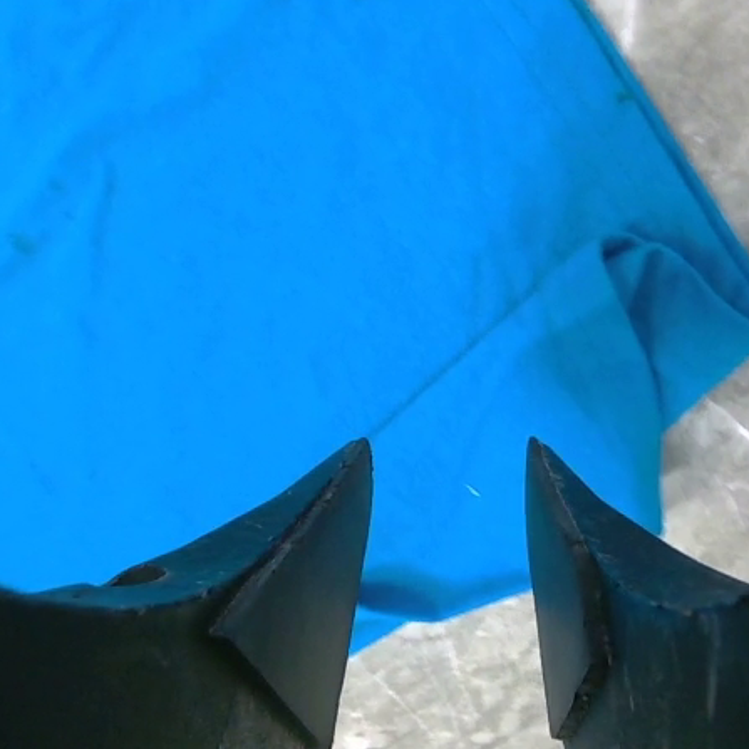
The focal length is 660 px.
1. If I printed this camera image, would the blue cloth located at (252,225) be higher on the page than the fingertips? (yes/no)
Yes.
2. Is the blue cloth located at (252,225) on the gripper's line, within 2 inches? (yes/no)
No.
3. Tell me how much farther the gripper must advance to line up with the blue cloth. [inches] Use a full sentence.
Along the gripper's pointing direction, the blue cloth lies ahead of the fingertips by 4.1 inches.
